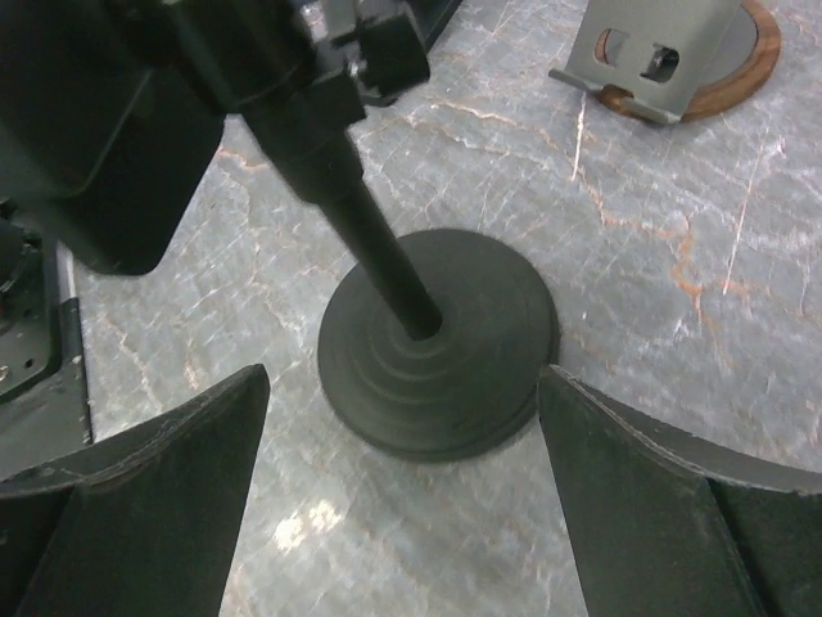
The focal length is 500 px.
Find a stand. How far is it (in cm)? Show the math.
Location: (669, 63)
Endpoints: (568, 61), (776, 61)
Span in the image = 776 - 568 = 208 px
True span ≈ 9.8 cm
Distance = focal length × true span / span in the image = 500 × 9.8 / 208 = 23.6 cm
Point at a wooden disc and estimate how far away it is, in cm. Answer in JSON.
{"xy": [723, 95], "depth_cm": 24.1}
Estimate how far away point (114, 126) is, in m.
0.09
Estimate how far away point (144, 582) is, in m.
0.08
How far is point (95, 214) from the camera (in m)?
0.10
